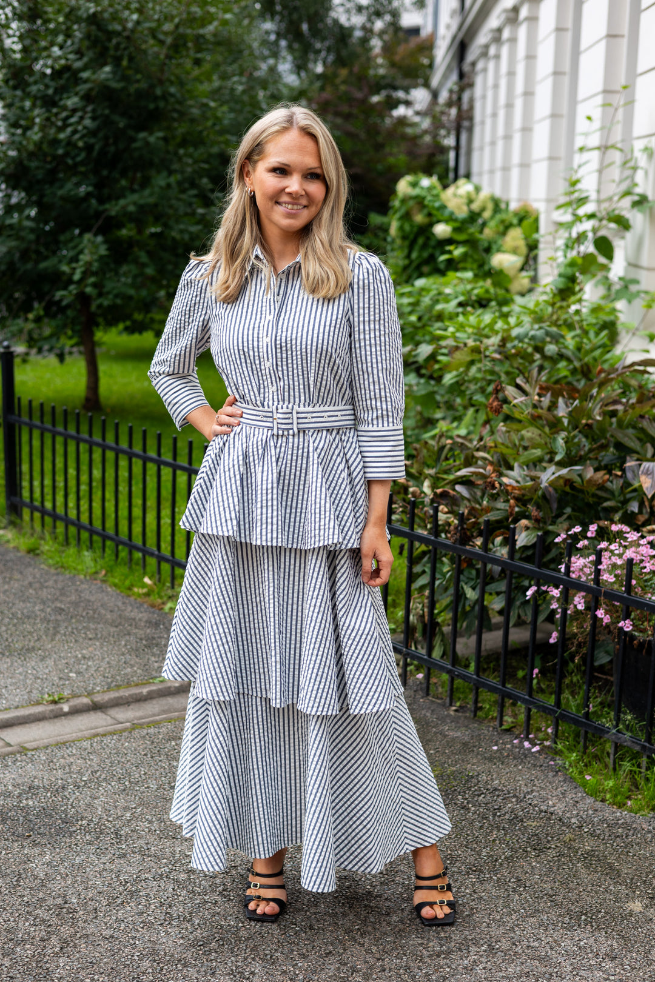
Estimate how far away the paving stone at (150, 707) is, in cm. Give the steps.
Edges: (106, 714), (188, 697)
Physical size ≈ 32.3 cm
Apparent size = √((188 - 106)² + (714 - 697)²) = 84 px
Focal length ≈ 990 px
Distance = focal length × physical size / apparent size = 990 × 32.3 / 84 = 380.7 cm
